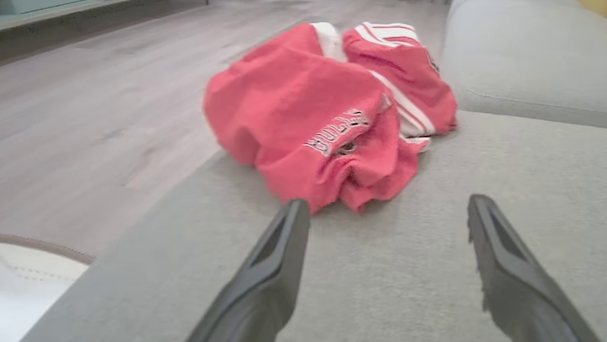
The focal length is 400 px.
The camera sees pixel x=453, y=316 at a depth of 22.1 centimeters.
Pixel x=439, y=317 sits 22.1 centimeters from the camera.
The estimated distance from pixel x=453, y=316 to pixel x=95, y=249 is 80.5 centimeters.
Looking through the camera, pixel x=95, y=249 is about 86.1 centimeters away.
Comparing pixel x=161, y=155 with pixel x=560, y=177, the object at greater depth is pixel x=161, y=155.
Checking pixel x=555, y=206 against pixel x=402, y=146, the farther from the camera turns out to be pixel x=402, y=146.
